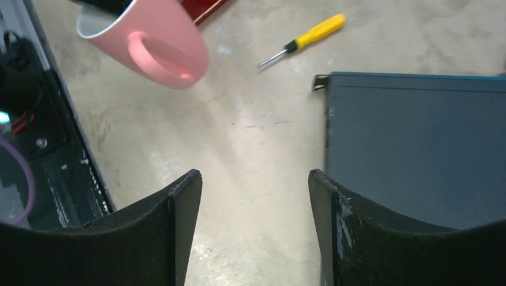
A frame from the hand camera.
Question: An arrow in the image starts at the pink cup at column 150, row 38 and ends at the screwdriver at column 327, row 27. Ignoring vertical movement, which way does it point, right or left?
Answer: Right

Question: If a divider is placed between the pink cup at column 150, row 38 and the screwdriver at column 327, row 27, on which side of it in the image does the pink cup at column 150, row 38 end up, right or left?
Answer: Left

